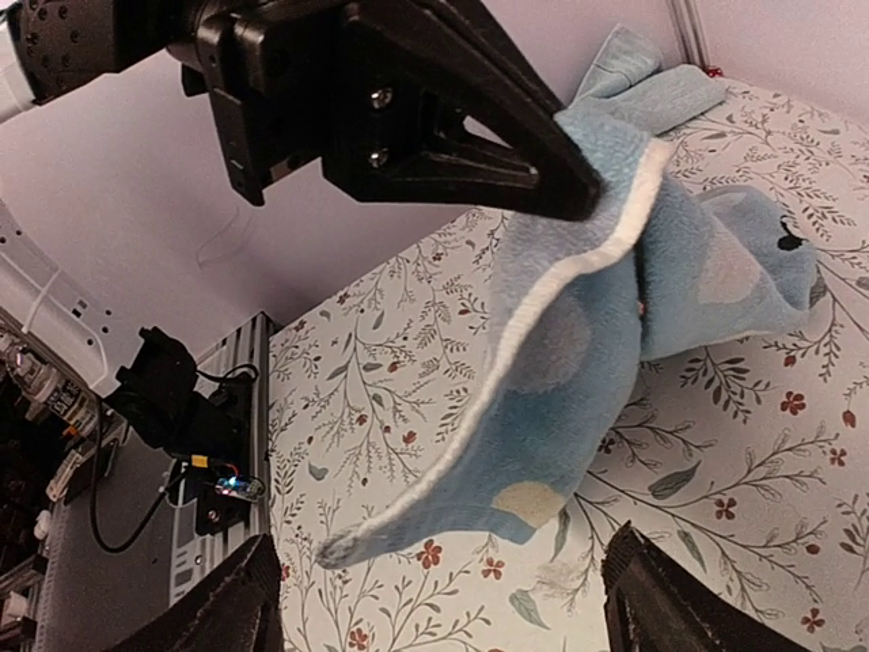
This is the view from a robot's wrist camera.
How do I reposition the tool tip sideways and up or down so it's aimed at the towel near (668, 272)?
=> 7.1 cm to the right, 4.5 cm up
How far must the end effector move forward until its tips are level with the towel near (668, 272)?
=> 6.3 cm
